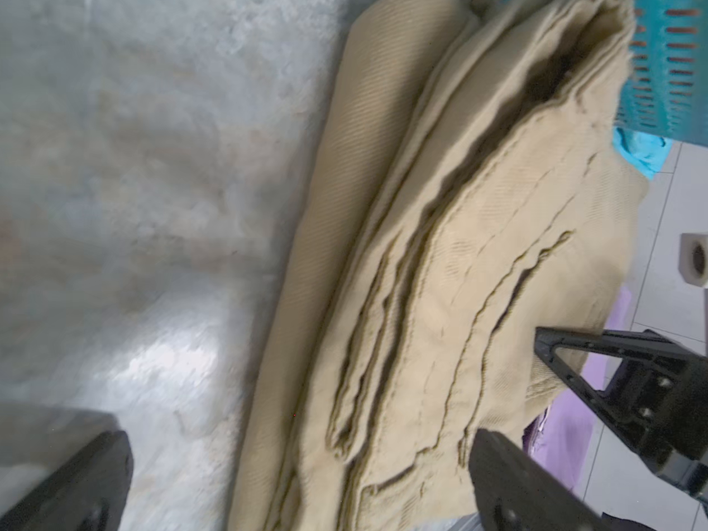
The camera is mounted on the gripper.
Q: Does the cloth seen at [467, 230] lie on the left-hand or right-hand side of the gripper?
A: right
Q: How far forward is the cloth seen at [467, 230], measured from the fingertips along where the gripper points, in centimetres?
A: about 4.6 centimetres
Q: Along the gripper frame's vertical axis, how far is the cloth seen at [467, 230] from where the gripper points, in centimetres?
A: 2.9 centimetres up
